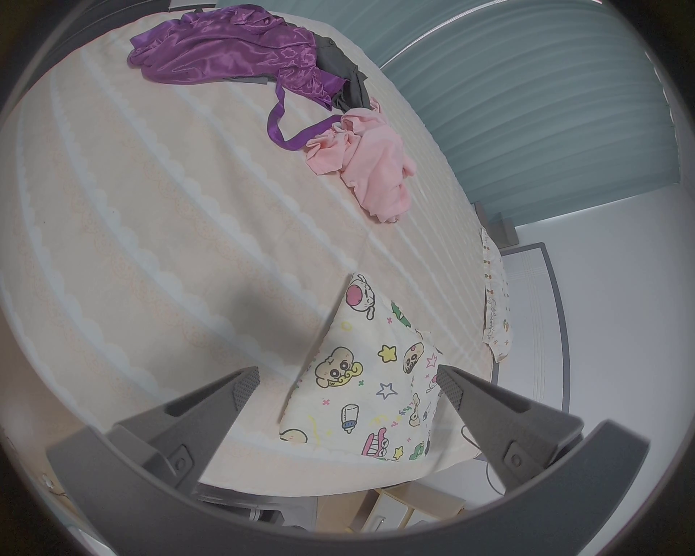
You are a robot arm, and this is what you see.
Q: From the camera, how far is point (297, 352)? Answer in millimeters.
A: Estimated at 187 mm.
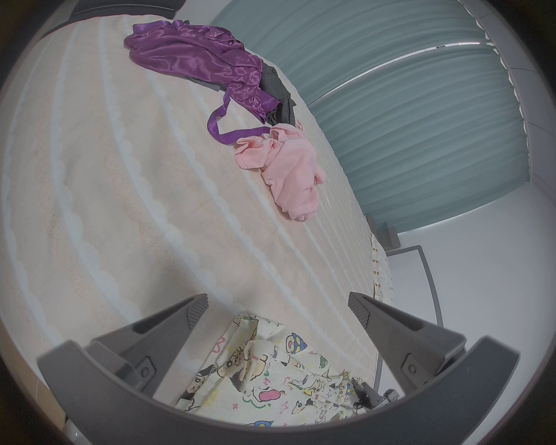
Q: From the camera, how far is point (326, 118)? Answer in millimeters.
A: Estimated at 1167 mm.
